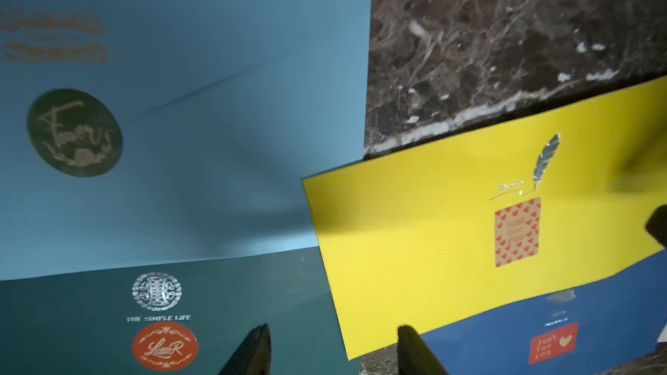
Suppose the robot wants the yellow envelope at (583, 165) dead centre in its view. Should it rotate the camera left or right?
A: right
B: left
A
From the viewpoint of someone facing the lens, which side is the yellow envelope at (583, 165) on when compared to the round green sticker at (71, 124), right or left?
A: left
B: right
A
Where should a robot be, right or left of the round green sticker at (71, 124), to push it away from the side edge of the picture it's nearest?
A: right
B: left
B
